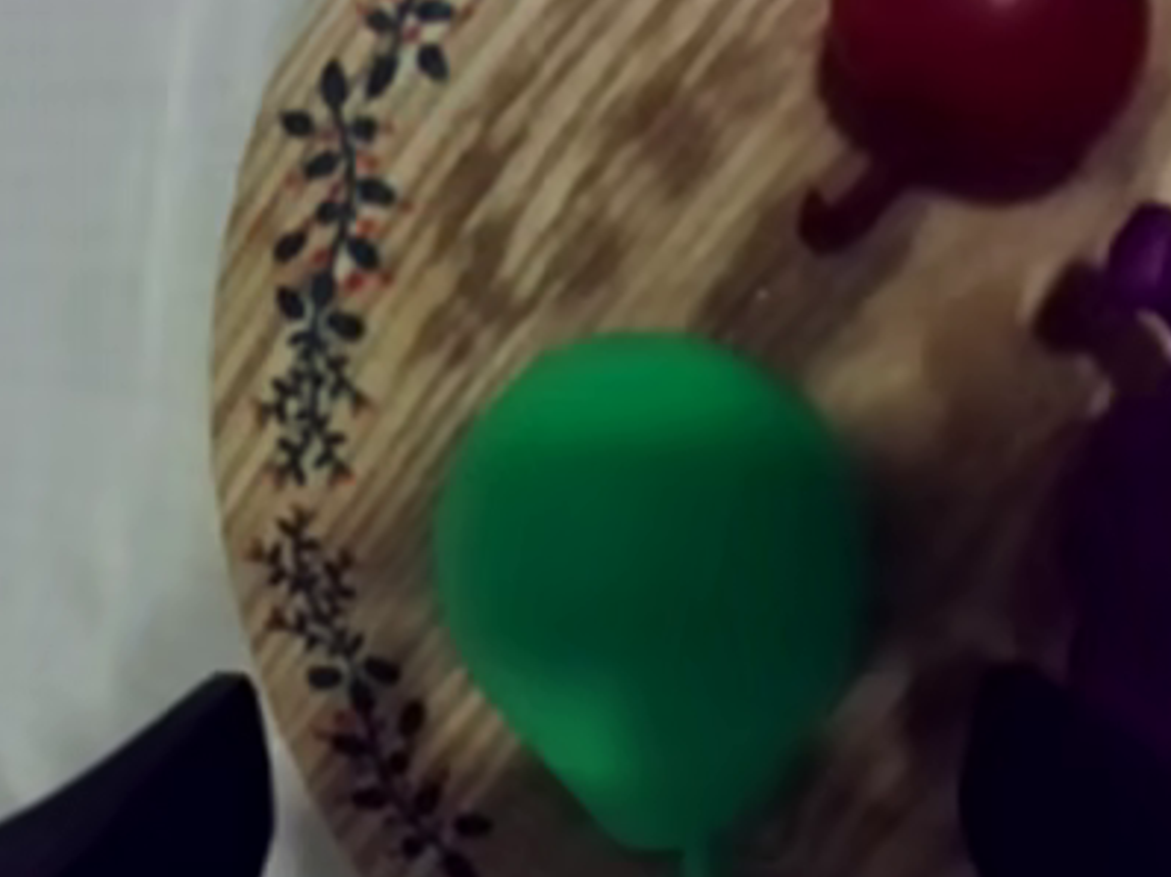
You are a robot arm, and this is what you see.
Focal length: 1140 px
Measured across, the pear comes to 3 in.
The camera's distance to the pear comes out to 6 in.
